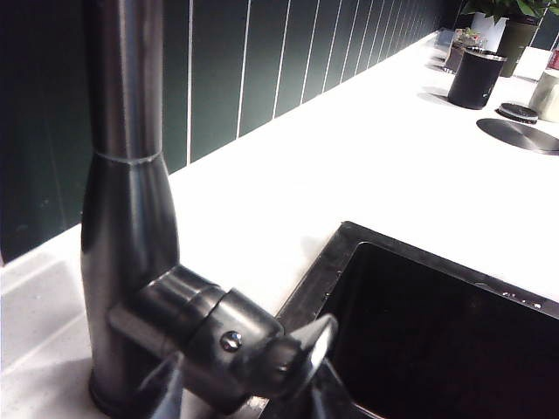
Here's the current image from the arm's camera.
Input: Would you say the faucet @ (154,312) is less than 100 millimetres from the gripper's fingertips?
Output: yes
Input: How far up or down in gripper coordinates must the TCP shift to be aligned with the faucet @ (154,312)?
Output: down 34 millimetres
